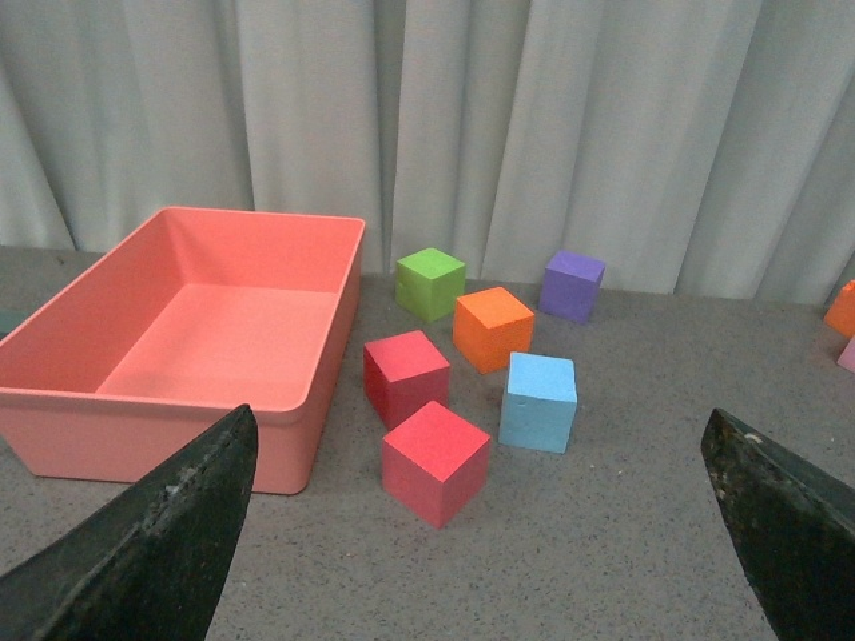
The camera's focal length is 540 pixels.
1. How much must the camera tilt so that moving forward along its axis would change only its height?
57 degrees
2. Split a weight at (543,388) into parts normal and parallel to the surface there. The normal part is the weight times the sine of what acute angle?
86 degrees
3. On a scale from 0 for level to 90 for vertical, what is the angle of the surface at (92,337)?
88 degrees
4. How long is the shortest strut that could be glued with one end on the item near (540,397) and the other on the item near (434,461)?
5.0 cm
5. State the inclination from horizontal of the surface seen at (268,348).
1 degree
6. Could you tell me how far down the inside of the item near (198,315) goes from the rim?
9.9 cm
